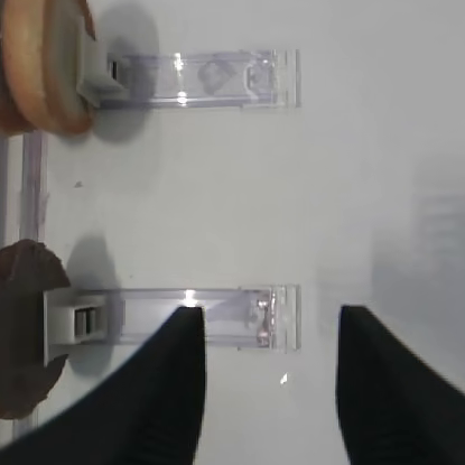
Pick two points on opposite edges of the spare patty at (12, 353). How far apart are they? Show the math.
Physical size ≈ 8.7 cm
Edge pixels: (12, 244), (12, 419)
Size in pixels = 419 - 244 = 175 px
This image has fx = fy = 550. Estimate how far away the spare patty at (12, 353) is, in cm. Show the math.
Depth = focal length × physical size / size in pixels = 550 × 8.7 / 175 = 27.3 cm
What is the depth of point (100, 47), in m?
0.309
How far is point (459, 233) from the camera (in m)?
0.322
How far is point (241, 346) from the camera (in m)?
0.333
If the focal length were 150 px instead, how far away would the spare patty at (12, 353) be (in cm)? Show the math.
Depth = focal length × physical size / size in pixels = 150 × 8.7 / 175 = 7.5 cm
